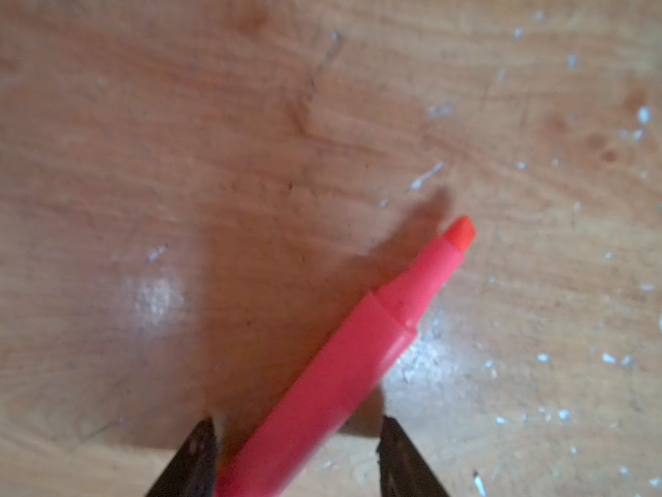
Between the pink-red pen at [322, 389] and the surface at [147, 191], what's the distance? Answer in a sentence. Answer: It's about 2.4 inches.
Between the surface at [330, 421] and the surface at [512, 69], what's the distance? Answer in a sentence. Answer: It's about 3.4 inches.
Between the surface at [26, 15] and the surface at [118, 222], what's the distance? Answer in a sentence. Answer: It's about 1.6 inches.
Between the surface at [386, 68] and the surface at [174, 165], what's the distance? Answer in a sentence. Answer: It's about 2.0 inches.
How far does the pink-red pen at [322, 389] lie from the point of view of this shot? Answer in a sentence. Answer: The depth is 3.2 inches.
What's the distance from my viewpoint to the surface at [386, 68]? Tell me briefly. Answer: Approximately 2.8 inches.
